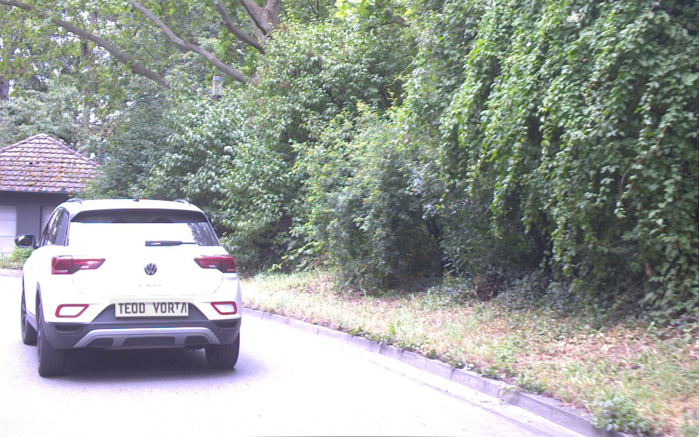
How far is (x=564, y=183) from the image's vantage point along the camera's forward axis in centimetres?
1113

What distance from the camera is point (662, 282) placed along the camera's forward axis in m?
10.6

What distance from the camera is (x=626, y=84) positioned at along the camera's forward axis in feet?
34.8

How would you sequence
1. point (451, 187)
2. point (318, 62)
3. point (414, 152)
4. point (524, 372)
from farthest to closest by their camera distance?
point (318, 62) > point (451, 187) > point (414, 152) > point (524, 372)

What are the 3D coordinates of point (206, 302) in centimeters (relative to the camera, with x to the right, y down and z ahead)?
(-115, 72, 1021)

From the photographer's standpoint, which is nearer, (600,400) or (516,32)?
(600,400)

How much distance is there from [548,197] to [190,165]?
11.1 metres

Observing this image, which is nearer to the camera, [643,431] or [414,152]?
[643,431]

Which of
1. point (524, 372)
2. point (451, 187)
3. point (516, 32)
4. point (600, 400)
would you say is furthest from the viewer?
point (451, 187)

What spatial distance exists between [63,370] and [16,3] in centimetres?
1907

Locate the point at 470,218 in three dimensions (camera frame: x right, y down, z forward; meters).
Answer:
(1.58, 0.06, 16.02)

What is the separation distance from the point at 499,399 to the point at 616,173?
2.21 m

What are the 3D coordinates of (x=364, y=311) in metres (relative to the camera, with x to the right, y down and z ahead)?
(0.21, 1.16, 15.01)

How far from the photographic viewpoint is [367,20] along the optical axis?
18335 mm

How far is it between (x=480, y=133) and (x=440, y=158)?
2336 mm

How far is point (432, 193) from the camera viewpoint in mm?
14767

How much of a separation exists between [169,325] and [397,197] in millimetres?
5938

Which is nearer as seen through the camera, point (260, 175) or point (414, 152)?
point (414, 152)

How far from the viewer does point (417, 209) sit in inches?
614

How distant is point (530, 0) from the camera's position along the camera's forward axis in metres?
11.8

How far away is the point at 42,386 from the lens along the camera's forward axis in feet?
34.3

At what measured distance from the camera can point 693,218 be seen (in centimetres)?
1031

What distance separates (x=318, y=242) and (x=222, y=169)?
288 cm
